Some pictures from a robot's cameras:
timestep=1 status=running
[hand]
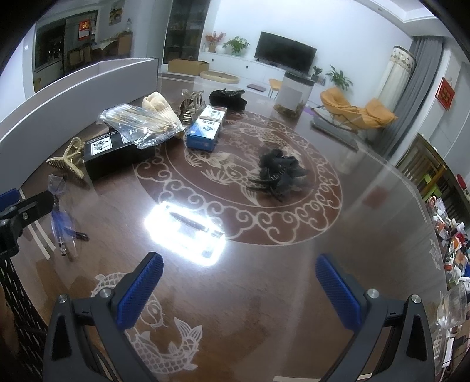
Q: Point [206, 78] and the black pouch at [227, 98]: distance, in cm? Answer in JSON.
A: {"value_cm": 265.3}
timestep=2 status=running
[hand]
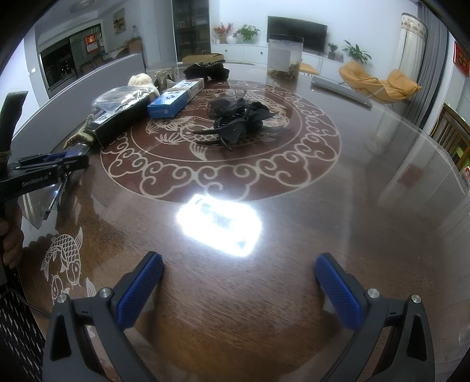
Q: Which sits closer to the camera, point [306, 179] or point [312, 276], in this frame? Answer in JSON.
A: {"value": "point [312, 276]"}
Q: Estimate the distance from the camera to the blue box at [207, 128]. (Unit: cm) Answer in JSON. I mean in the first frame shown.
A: {"value_cm": 27.2}
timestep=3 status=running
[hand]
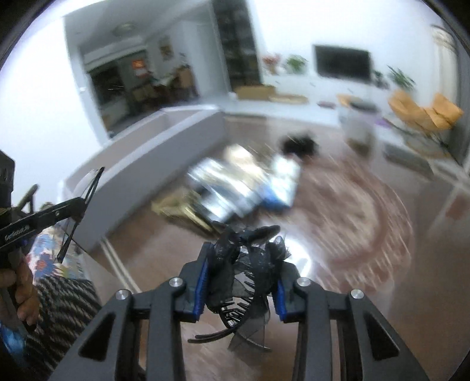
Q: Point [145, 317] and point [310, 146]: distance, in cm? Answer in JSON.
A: {"value_cm": 42.4}
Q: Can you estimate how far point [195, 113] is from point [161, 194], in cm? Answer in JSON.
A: {"value_cm": 29.1}
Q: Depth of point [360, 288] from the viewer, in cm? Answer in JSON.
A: {"value_cm": 16.3}
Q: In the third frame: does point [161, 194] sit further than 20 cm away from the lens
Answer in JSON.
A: {"value": true}
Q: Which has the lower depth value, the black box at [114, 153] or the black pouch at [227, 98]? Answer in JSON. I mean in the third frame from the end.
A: {"value": "black box"}
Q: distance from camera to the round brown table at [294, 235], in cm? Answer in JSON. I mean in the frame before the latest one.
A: {"value_cm": 13.1}
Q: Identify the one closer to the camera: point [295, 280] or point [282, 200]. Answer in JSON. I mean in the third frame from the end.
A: {"value": "point [295, 280]"}
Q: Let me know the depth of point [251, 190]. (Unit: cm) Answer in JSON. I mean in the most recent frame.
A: {"value_cm": 27.3}
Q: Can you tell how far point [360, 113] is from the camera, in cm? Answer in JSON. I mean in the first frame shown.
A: {"value_cm": 139.9}
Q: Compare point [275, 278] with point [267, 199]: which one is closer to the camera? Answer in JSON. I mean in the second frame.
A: {"value": "point [275, 278]"}
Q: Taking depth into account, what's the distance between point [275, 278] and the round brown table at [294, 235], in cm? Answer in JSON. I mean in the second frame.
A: {"value_cm": 3.6}
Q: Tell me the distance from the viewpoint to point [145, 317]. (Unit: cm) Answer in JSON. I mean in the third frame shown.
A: {"value_cm": 6.1}
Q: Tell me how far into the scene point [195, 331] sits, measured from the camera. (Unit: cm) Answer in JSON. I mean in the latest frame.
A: {"value_cm": 16.5}
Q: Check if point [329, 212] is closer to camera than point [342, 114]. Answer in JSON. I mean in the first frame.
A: {"value": true}
